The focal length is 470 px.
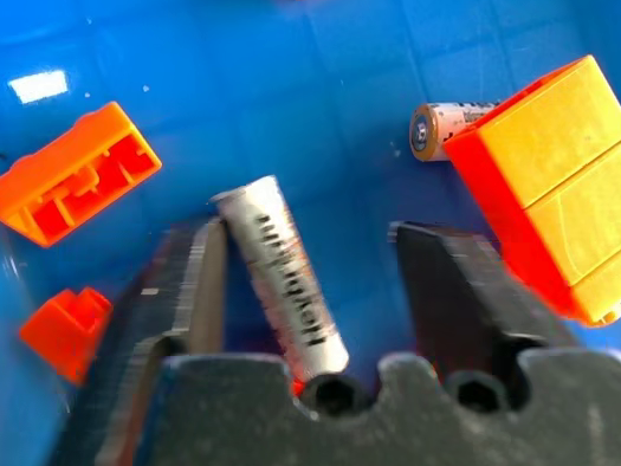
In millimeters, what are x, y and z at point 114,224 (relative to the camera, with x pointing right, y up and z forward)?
(-44, 2, 101)

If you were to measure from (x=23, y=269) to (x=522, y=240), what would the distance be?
0.10 m

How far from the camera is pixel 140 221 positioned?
0.10 meters

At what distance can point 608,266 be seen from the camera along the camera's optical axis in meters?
0.10

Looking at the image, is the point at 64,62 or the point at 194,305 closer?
the point at 194,305

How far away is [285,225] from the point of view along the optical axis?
0.10 metres

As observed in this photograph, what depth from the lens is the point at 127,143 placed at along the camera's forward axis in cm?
9.1

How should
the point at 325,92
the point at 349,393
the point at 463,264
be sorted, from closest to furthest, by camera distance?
the point at 349,393 → the point at 463,264 → the point at 325,92

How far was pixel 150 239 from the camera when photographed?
0.340 feet

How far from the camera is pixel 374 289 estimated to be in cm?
11.8

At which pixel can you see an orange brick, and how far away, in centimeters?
(551, 182), 9.4 centimeters

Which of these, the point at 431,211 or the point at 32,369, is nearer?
the point at 32,369

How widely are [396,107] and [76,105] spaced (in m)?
0.07

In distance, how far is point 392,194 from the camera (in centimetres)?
11.8

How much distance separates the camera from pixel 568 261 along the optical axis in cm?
9.4

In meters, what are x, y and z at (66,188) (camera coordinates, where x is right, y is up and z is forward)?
(-0.047, 0.008, 0.086)

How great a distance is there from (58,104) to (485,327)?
0.10 meters

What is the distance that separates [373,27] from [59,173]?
0.08m
